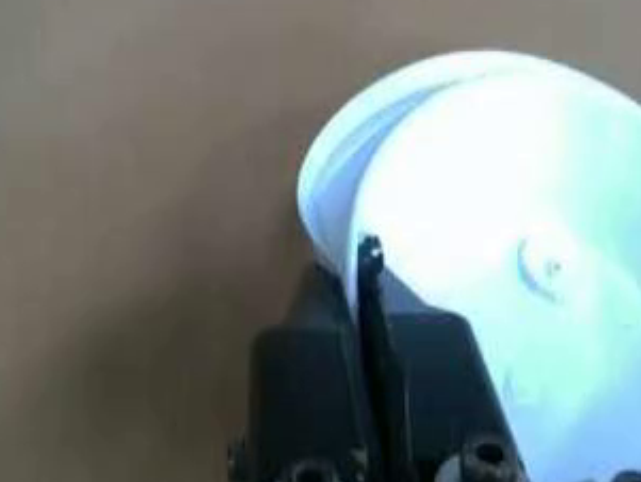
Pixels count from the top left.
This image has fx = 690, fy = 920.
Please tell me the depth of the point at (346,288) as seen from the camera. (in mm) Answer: 137
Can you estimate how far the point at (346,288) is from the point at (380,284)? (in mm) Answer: 9
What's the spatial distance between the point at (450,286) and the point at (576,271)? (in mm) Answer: 32
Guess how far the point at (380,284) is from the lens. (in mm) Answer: 131
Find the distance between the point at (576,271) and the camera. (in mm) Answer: 172
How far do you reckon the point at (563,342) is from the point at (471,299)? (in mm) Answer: 22
